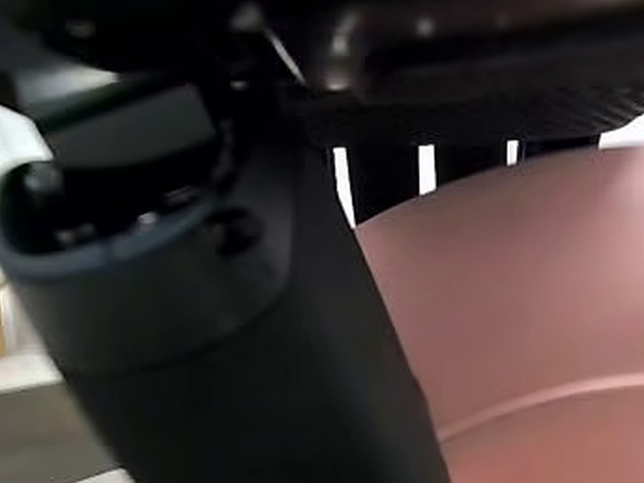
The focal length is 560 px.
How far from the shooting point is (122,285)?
0.051 metres

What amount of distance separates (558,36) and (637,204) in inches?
1.93

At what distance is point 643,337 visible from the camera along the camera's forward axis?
90 mm

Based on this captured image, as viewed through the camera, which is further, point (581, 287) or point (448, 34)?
point (581, 287)

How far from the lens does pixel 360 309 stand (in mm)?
61

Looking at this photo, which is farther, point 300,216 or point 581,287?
point 581,287

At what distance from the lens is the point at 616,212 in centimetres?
8.7

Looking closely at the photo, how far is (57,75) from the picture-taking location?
0.057 meters

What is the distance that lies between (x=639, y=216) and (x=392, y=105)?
0.163 ft

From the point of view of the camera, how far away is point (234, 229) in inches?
2.06

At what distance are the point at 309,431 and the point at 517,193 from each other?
56 millimetres

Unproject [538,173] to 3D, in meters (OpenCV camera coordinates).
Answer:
(0.036, -0.012, 0.091)

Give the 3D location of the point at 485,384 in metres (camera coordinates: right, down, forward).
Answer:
(0.028, 0.025, 0.094)

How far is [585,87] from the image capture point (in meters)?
0.059

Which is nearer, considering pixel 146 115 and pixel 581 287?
pixel 146 115

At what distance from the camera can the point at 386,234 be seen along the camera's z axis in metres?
0.099

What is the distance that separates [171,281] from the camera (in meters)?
0.051

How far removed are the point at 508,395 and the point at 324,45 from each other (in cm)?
6.7

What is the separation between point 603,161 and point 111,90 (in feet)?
0.230

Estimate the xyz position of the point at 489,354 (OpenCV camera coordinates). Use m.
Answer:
(0.029, 0.020, 0.094)

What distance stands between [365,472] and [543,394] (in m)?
0.048
